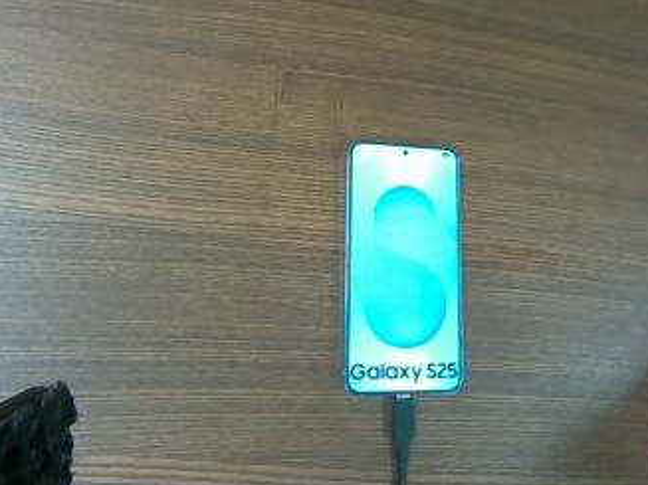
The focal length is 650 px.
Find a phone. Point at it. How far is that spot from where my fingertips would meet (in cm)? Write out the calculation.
Where the fingertips would meet: pixel (371, 424), depth ≈ 9.5 cm
Phone: pixel (405, 278), depth ≈ 37.8 cm
Ahead = object depth - fingertip depth = 37.8 - 9.5 = 28.3 cm
Right of the fingertips ≈ 1.7 cm
Down from the fingertips ≈ 1.4 cm
Distance = √(ahead² + right² + down²) = √(28.3² + 1.7² + 1.4²) = 28.4 cm
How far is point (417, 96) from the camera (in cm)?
40.6
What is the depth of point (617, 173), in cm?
44.0
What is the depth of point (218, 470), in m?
0.34
